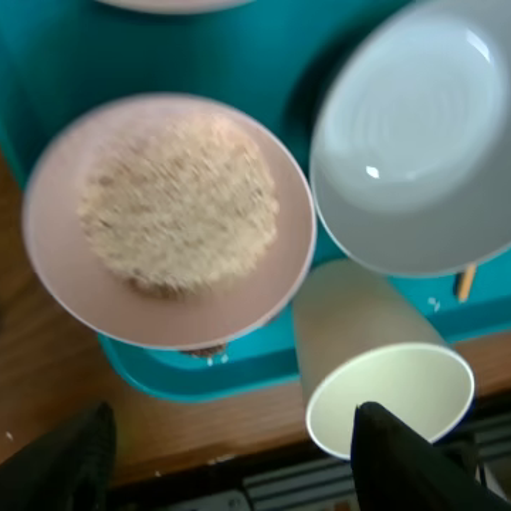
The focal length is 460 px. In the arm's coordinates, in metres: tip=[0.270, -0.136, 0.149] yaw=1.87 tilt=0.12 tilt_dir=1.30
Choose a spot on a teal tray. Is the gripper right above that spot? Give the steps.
Teal tray: pixel (56, 56)
Where the gripper would land: (206, 183)
Error right in the image ≈ -0.062 m
Error up in the image ≈ 0.053 m
Image right, in the arm's axes = (cos(yaw), sin(yaw)) = (cos(1.87), sin(1.87)) = (-0.295, 0.956)
Image up, in the arm's axes = (-sin(yaw), cos(yaw)) = (-0.956, -0.295)
Move = error right · image right + error up · image up = -0.062 · (-0.295, 0.956) + 0.053 · (-0.956, -0.295) = (-0.032, -0.075) m
Goal = tip + move = (0.270, -0.136) + (-0.032, -0.075) = (0.238, -0.211) m
Distance to move = √((-0.032)² + (-0.075)²) = 0.082 m
Lined up (within 0.02 m)? 0.082 ≥ 0.02, so no
